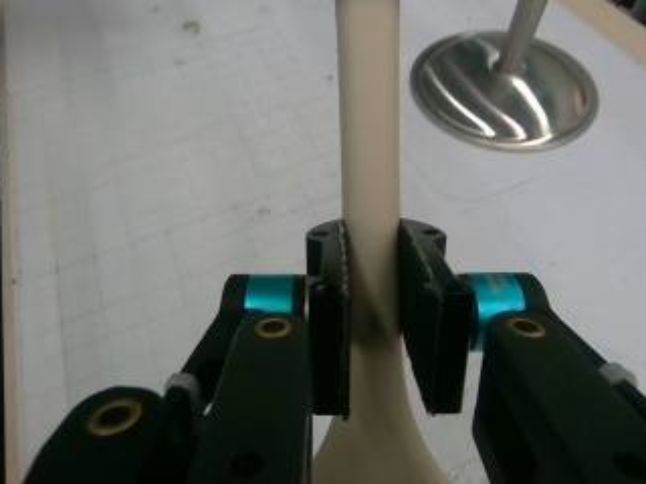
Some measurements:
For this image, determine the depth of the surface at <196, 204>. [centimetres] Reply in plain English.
Somewhere near 30.0cm.
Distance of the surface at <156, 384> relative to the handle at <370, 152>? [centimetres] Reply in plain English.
Estimated: 19.9cm.
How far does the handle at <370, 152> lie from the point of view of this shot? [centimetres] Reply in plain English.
About 9.4cm.
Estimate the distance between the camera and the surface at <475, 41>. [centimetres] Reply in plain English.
It's roughly 38.0cm from the lens.
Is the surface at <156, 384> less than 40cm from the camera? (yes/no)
Yes.
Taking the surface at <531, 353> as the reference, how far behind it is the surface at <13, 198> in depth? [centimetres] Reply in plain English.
Roughly 25.0cm.
